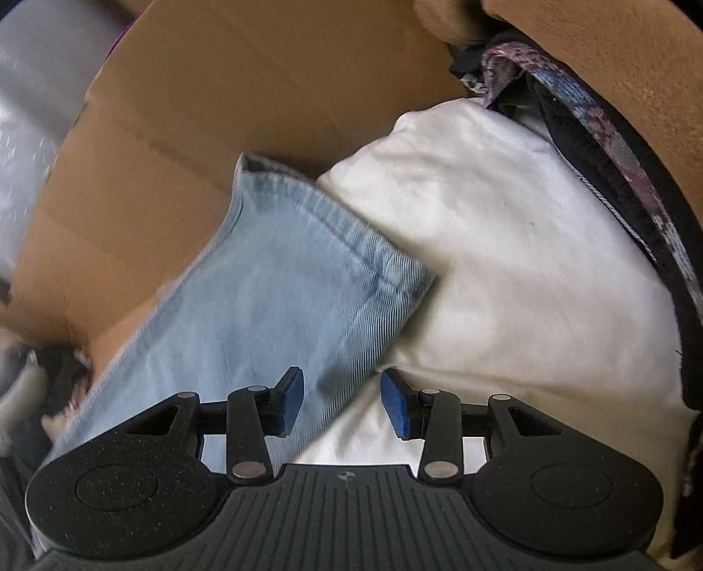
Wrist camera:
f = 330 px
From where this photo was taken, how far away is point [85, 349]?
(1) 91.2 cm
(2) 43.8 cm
2
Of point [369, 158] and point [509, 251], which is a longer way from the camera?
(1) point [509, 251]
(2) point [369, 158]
2
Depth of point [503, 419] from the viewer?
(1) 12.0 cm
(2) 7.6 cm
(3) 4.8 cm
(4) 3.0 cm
2
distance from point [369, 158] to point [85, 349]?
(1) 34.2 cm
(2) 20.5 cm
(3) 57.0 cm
3
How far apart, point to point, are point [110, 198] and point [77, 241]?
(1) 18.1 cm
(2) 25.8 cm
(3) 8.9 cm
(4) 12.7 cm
3
